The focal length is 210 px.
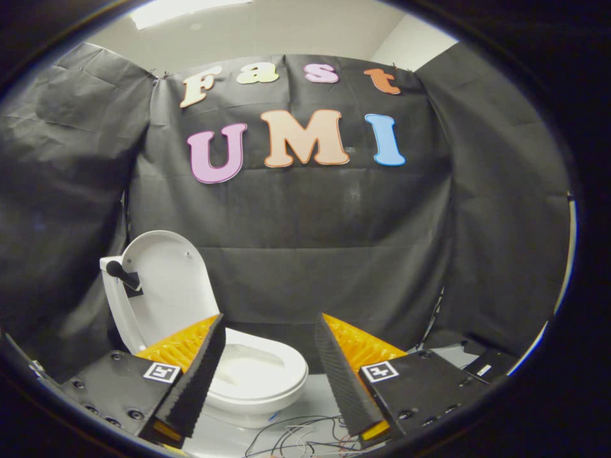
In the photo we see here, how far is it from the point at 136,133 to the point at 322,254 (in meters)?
1.16

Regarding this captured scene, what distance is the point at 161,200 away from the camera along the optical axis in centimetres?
78.4

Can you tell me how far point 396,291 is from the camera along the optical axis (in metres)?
0.83

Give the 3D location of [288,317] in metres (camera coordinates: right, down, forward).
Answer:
(-0.063, 0.440, 0.827)

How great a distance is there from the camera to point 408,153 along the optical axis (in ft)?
2.65

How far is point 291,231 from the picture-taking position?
0.83 m

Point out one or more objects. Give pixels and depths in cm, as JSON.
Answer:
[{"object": "bowl", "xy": [261, 376], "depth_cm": 44.6}]

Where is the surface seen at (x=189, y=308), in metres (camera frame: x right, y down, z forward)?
(-0.378, 0.308, 0.571)

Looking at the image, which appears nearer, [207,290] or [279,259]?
[207,290]

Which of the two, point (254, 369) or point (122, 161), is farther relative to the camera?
point (122, 161)

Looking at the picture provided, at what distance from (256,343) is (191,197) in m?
0.73

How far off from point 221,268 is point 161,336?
43.9 centimetres

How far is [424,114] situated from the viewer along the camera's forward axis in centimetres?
80.8

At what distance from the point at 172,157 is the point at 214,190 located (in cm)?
32.0

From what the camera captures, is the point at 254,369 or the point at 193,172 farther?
the point at 193,172

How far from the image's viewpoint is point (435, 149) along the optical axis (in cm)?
82.0

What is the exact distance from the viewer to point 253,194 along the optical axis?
32.05 inches

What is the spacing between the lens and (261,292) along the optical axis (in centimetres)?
82.5
